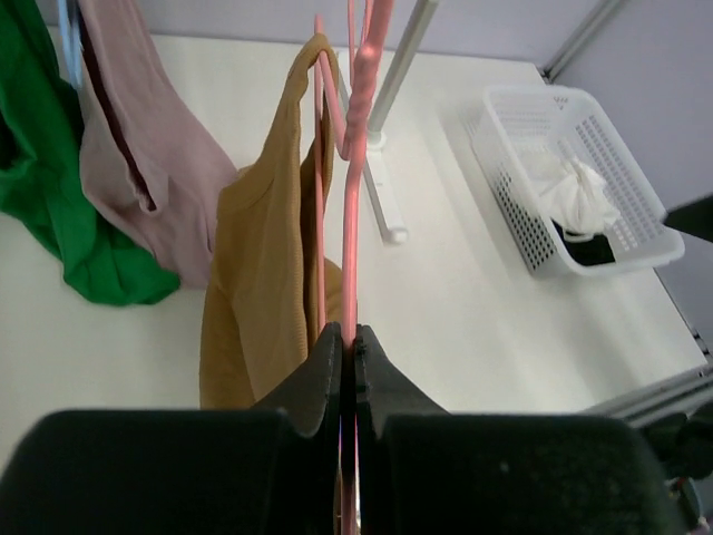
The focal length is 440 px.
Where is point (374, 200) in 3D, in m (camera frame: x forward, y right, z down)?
(0.642, 0.025, -0.105)

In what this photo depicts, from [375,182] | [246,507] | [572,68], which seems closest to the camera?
[246,507]

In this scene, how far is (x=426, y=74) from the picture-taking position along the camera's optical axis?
2.698ft

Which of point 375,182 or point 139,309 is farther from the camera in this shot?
point 375,182

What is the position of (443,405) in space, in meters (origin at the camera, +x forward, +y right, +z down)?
(0.551, 0.109, 0.170)

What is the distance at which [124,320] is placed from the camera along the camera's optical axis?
1.547 ft

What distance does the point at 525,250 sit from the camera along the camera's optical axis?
685 millimetres

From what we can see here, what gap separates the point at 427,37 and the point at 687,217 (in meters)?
0.612

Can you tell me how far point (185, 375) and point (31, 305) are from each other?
173 mm

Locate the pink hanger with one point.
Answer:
(351, 223)

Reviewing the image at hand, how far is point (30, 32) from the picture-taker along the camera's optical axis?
0.998ft

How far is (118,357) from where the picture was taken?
0.455m

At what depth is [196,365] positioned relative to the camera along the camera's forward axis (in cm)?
47.6

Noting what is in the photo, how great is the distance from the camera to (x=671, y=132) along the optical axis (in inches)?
31.75

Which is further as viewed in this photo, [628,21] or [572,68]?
[572,68]

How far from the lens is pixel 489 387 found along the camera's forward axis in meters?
0.583

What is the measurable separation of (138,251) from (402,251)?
34.3 cm

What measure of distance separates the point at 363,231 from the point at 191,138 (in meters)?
0.262
